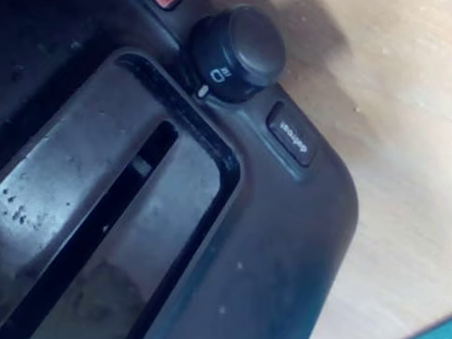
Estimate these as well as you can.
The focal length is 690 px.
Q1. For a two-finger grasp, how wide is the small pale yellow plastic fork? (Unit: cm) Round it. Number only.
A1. no small pale yellow plastic fork visible

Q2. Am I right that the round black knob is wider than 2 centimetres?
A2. yes

